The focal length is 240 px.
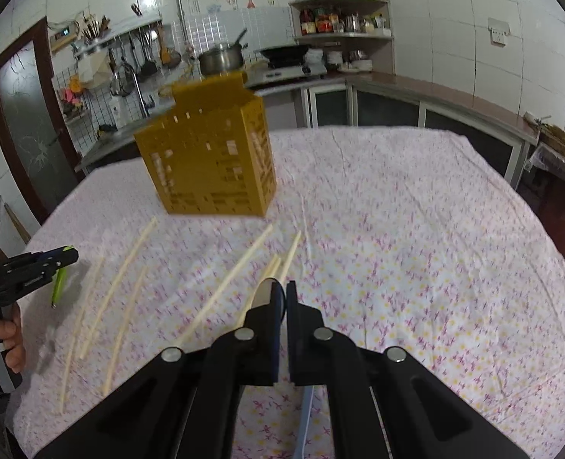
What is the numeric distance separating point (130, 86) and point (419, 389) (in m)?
1.66

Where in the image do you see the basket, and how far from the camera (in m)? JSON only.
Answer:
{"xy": [208, 155], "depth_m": 0.238}

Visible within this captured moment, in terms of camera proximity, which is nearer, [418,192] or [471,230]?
[471,230]

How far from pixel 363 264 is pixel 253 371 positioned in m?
0.17

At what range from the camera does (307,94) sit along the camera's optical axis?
3.675ft

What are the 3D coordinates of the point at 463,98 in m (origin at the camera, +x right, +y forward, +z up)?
(0.925, 0.788, 0.663)

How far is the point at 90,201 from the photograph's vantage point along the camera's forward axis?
40.2 centimetres

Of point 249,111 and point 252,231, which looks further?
point 252,231

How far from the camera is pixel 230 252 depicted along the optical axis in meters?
0.24

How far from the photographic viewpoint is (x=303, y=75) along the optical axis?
1.10 meters

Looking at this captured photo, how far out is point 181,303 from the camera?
203 millimetres

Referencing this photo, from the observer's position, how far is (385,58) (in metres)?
1.32

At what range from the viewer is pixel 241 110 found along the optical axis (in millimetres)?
201

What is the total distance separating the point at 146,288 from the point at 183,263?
0.05 metres

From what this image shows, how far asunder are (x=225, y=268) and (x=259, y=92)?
1.03 m

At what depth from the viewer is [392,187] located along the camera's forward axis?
0.29 m

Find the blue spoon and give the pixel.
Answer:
[300,435]

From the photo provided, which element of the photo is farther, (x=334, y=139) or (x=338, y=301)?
(x=334, y=139)

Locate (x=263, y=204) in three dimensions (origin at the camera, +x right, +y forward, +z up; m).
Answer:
(-0.023, 0.277, 0.030)

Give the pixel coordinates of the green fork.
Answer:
[59, 283]
